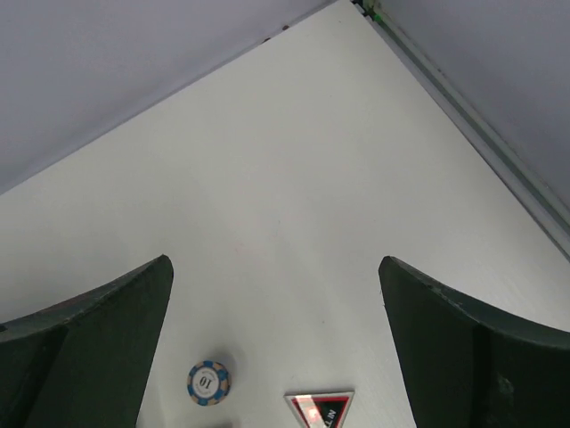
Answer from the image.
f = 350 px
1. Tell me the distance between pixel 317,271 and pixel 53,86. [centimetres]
about 39 cm
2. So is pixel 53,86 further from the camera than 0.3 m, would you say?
yes
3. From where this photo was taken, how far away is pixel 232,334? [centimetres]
about 38 cm
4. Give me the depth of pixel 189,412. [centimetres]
about 36 cm
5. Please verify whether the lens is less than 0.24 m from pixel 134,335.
yes
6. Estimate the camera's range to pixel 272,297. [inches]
about 15 in
